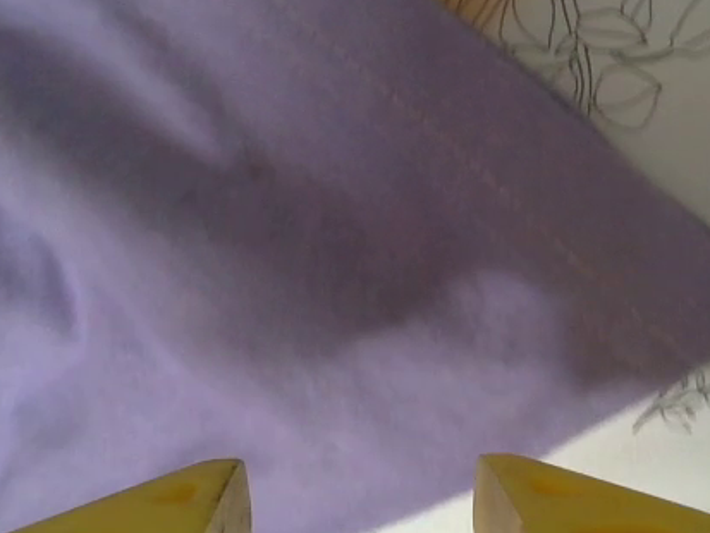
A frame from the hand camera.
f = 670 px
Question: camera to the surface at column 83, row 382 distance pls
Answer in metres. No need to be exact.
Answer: 0.15

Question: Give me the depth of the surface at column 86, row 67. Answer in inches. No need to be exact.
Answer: 5

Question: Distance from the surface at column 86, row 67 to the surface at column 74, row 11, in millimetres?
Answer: 10

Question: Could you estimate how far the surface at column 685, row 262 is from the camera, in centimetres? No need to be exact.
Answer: 10

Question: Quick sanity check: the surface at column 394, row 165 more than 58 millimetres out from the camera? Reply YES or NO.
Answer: YES

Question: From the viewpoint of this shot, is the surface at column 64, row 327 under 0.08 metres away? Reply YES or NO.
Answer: NO

